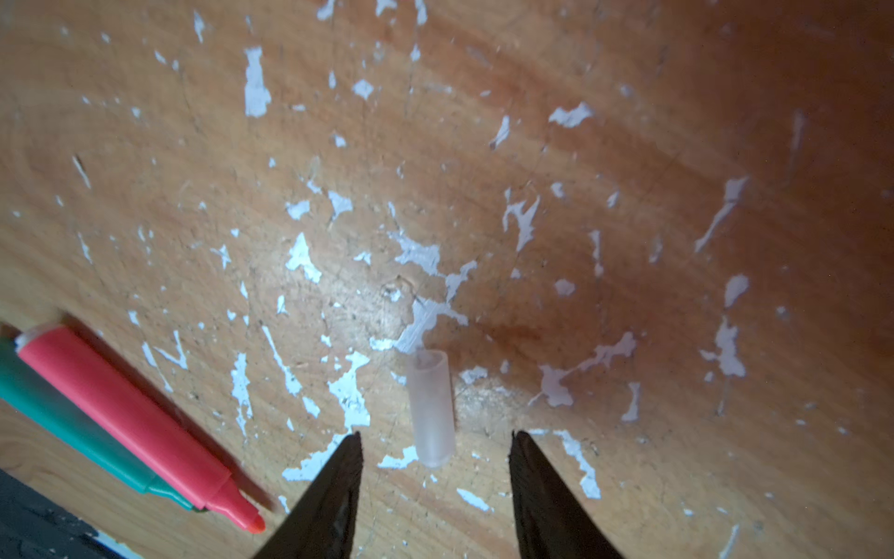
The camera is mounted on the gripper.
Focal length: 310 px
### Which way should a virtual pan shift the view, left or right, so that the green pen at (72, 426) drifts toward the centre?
left

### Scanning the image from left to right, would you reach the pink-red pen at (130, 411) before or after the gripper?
before

